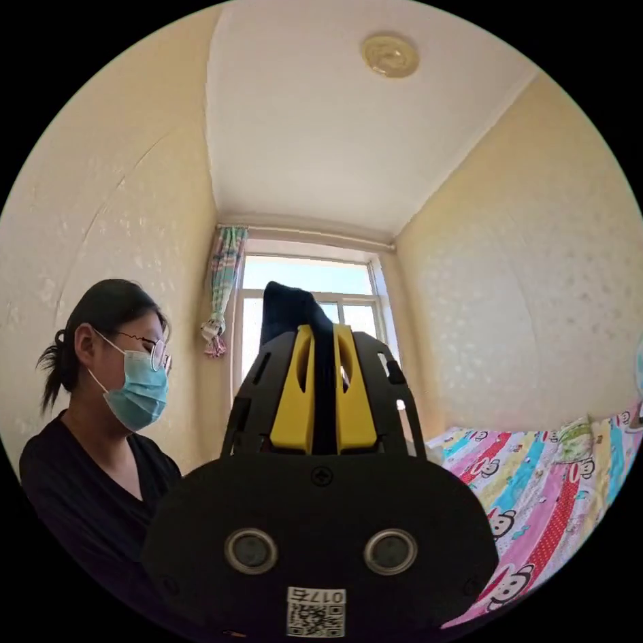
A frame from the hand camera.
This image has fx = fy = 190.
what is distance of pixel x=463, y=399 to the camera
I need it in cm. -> Its depth is about 153.4 centimetres.
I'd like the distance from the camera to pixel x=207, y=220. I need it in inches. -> The camera is 64.7 inches from pixel x=207, y=220.
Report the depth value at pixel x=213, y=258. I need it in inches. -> Pixel x=213, y=258 sits about 71.5 inches away.
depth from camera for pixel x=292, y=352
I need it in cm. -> Around 9.4 centimetres.
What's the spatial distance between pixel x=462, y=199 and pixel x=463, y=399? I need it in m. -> Straight line: 2.133 metres.
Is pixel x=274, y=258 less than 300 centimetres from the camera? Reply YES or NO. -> YES.
